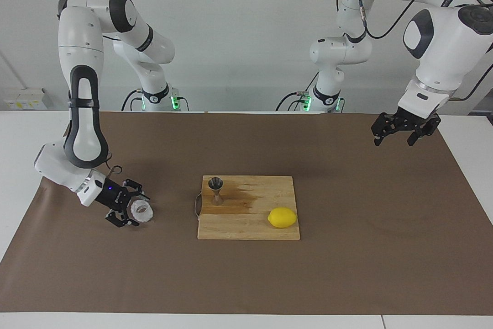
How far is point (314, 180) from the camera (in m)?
1.04
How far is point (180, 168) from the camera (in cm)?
107.1
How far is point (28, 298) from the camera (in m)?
0.80
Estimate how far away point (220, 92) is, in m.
1.95
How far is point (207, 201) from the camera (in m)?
0.97
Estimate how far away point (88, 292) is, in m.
0.81
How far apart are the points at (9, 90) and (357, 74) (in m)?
2.31
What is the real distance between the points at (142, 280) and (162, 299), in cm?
8.4
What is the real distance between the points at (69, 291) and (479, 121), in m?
1.72
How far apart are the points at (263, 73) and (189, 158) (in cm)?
99.7
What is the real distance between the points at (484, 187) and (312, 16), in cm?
113.7
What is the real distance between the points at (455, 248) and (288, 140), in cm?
66.6
